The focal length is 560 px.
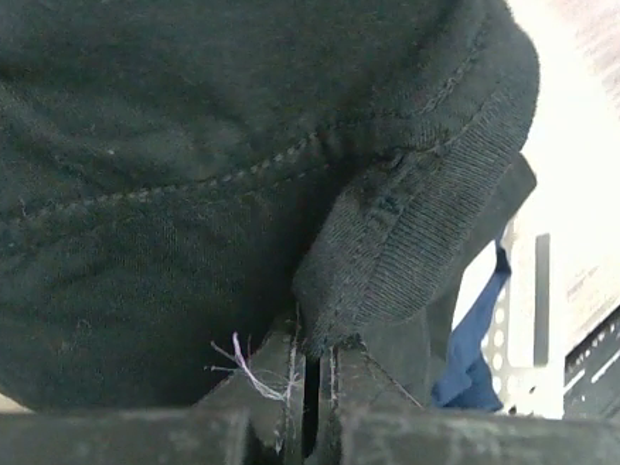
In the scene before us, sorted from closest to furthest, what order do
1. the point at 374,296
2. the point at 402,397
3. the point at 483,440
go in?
the point at 483,440 < the point at 402,397 < the point at 374,296

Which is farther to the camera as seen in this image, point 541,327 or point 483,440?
point 541,327

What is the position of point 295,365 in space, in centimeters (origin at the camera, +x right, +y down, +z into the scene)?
(-0.3, 2.4, 9.9)

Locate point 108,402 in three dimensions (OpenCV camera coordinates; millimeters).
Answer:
(-53, 45, 144)

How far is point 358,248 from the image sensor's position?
113mm

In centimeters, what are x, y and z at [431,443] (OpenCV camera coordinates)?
(0.7, 1.3, 3.3)

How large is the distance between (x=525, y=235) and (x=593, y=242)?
0.125 metres

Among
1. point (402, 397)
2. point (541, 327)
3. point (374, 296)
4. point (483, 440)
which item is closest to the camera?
point (483, 440)

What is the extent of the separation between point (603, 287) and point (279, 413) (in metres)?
0.419

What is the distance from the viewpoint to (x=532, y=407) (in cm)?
31.1

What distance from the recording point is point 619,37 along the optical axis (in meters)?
0.496

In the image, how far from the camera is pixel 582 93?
46.8 centimetres

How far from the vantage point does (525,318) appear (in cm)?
33.2

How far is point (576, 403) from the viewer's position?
1.290ft

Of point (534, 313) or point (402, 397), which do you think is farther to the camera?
point (534, 313)

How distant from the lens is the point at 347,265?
0.112 meters

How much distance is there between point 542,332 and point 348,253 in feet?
0.810

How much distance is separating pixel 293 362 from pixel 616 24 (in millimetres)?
529

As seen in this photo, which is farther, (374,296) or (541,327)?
(541,327)

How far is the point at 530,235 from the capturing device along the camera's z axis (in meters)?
0.342

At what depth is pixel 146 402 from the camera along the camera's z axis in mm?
144

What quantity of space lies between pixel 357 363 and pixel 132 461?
7.2cm

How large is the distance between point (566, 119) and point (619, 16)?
0.430ft
